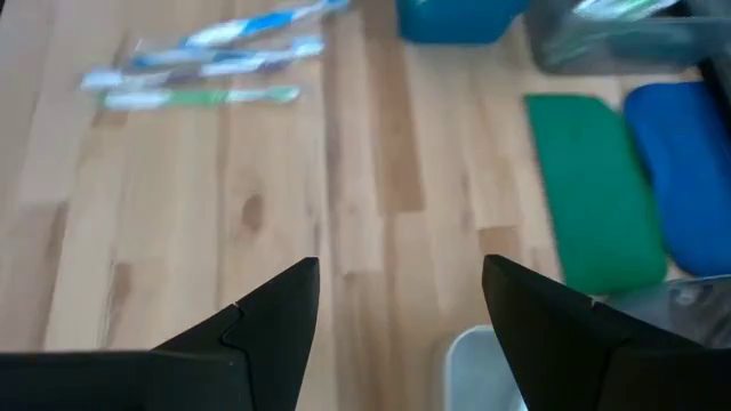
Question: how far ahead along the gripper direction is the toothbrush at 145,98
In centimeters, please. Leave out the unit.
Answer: 26.2

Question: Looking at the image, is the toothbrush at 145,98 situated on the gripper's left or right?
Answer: left

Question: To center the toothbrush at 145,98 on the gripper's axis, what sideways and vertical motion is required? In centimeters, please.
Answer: left by 22.5, then up by 2.8

